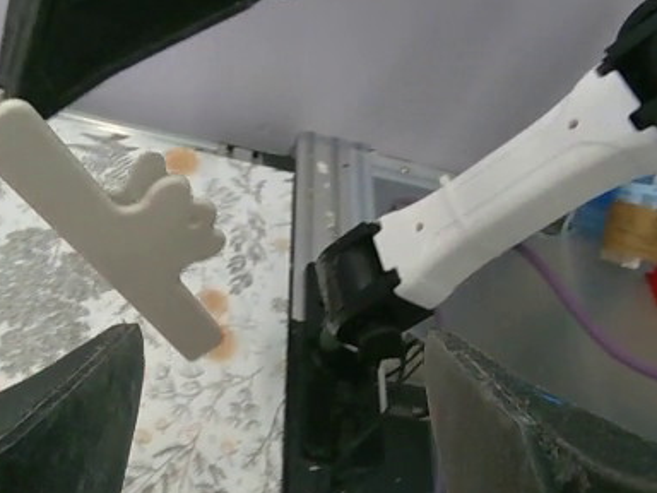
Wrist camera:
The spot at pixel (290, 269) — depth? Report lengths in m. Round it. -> 0.66 meters
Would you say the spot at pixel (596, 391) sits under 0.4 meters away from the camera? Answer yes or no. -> no
